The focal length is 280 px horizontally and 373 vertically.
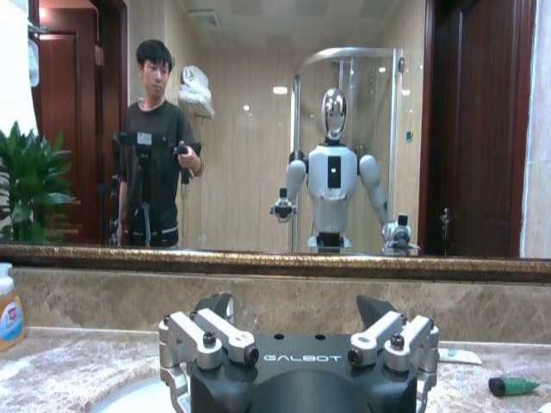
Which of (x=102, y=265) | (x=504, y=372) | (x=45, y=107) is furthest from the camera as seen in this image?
(x=45, y=107)

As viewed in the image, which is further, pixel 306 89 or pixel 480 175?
pixel 306 89

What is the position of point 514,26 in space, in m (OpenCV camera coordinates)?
(1.019, -0.601, 1.210)

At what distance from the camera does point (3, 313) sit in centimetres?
66.0

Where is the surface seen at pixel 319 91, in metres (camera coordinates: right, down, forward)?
(0.375, -0.839, 2.612)

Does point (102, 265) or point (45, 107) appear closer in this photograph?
point (102, 265)

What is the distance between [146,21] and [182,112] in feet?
2.435

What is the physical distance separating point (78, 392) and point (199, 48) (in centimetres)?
252.5

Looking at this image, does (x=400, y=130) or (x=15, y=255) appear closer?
(x=15, y=255)

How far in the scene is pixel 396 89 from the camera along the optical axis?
2150mm

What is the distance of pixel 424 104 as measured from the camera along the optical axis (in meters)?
1.729

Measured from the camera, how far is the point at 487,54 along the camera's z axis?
1.364 m

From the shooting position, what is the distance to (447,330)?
2.438 feet

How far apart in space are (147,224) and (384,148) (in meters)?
1.989

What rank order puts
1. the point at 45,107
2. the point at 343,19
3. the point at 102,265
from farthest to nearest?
1. the point at 343,19
2. the point at 45,107
3. the point at 102,265

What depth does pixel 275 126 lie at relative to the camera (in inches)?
107.91

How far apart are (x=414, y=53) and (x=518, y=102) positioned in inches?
37.05

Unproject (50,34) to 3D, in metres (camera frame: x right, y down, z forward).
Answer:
(-1.446, -0.828, 1.742)

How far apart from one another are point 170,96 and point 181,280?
60.74 inches

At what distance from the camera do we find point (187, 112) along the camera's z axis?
2353 millimetres

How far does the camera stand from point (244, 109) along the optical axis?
2.742 meters

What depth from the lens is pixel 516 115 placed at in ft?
3.864

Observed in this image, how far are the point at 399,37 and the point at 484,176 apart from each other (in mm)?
1259
